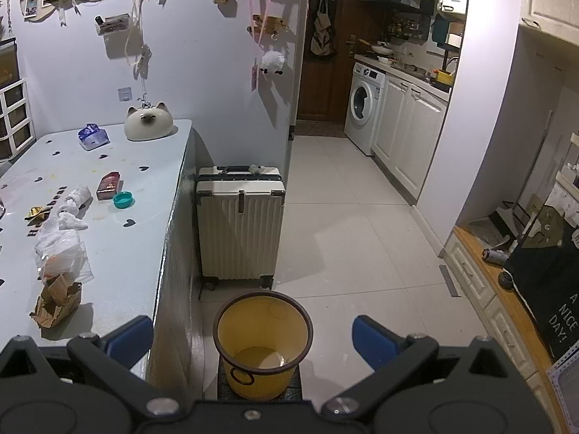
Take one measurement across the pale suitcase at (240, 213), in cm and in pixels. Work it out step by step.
True span ≈ 51.9 cm
Opposite edges: (240, 279), (241, 166)
Span in the image = √((241 - 240)² + (279 - 166)²) = 113 px
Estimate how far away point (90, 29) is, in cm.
83.3
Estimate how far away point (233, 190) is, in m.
1.147
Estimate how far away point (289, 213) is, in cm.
196.2
